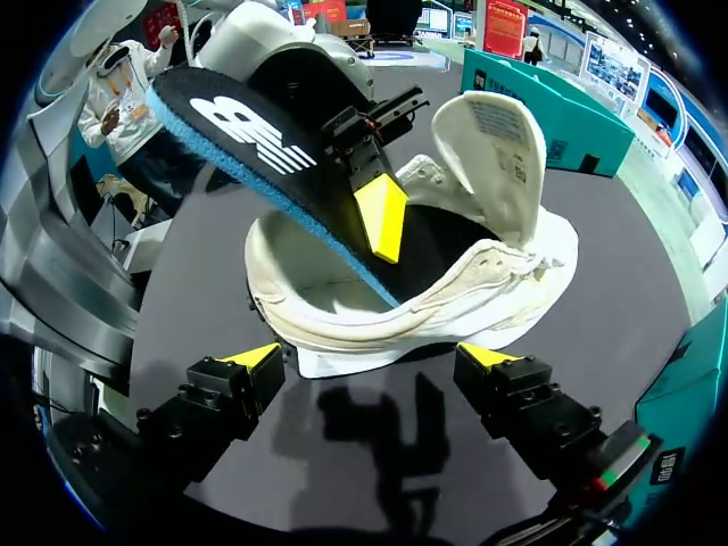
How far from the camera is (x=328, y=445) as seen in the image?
5.74 inches

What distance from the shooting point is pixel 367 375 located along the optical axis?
0.580 feet

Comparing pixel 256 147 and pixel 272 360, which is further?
pixel 272 360

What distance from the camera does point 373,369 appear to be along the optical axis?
7.07 inches

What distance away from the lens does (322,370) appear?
17.0cm

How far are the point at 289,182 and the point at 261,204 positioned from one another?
0.25 meters

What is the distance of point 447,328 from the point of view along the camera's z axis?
13.4 centimetres

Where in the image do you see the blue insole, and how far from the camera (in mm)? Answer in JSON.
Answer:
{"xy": [249, 135], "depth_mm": 71}

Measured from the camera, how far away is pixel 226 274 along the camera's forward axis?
0.24 meters

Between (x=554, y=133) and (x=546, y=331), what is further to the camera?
(x=554, y=133)

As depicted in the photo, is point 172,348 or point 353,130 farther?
point 172,348

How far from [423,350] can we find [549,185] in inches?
12.81

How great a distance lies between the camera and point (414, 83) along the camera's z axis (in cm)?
55.7

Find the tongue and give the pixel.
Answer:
(496, 147)

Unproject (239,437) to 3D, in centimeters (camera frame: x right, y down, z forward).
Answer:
(-4.7, 6.4, 6.0)

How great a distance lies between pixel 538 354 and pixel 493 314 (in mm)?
94

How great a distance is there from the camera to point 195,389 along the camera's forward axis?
0.196 feet

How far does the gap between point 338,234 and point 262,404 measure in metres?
0.08

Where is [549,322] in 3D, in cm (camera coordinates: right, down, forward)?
(17.8, 6.0, 18.3)
